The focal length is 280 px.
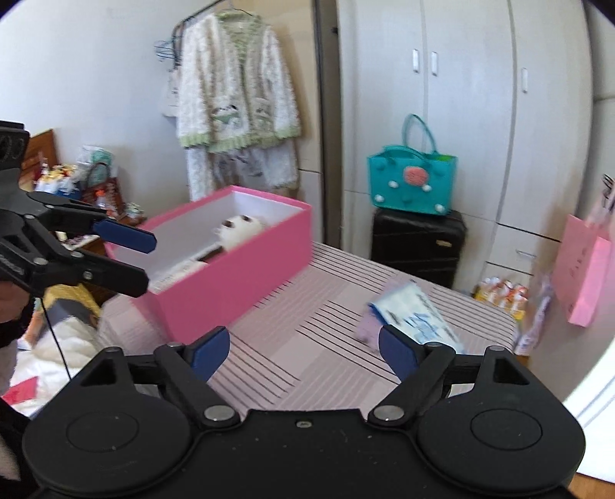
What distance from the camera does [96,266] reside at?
0.447 ft

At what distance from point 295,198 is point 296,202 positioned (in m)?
1.111

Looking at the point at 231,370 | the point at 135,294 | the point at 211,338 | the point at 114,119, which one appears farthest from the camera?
the point at 114,119

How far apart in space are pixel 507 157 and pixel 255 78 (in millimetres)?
1079

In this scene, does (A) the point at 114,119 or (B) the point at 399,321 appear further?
(A) the point at 114,119

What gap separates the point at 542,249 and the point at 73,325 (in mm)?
1762

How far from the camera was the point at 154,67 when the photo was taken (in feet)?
3.792

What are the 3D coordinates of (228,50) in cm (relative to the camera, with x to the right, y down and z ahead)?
(-30.2, -87.8, 89.0)

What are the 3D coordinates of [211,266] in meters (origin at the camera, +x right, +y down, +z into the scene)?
(-0.109, 0.000, 0.327)

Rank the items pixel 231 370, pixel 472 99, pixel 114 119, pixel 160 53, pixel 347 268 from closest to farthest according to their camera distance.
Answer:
pixel 231 370 < pixel 347 268 < pixel 472 99 < pixel 160 53 < pixel 114 119

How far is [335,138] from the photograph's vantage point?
1.264 meters

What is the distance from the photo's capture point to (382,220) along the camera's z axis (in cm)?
100.4

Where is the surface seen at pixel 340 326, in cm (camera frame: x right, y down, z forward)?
(5.0, 8.1, 38.2)

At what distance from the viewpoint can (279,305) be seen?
1.385 ft

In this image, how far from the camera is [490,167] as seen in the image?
875 millimetres

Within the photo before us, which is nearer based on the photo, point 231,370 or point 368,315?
point 231,370

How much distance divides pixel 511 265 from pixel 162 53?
1945 mm

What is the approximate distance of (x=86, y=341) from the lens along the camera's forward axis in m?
0.649

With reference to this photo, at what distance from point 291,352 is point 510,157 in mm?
1052

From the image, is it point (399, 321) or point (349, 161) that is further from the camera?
point (349, 161)

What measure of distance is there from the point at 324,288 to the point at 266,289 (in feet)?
0.298

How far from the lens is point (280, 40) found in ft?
3.604

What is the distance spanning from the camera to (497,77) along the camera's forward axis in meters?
0.676
